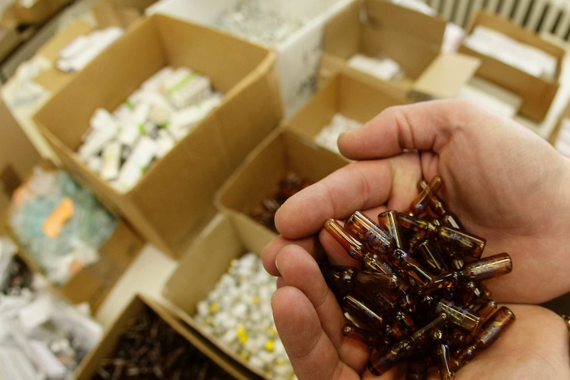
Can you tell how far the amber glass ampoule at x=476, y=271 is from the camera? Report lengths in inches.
approximately 11.6 inches

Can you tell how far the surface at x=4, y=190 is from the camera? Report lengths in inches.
approximately 17.1 inches

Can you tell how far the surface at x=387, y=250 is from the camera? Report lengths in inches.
approximately 11.7 inches

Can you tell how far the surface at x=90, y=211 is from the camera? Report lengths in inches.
approximately 17.0 inches

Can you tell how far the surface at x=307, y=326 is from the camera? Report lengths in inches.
approximately 10.8 inches

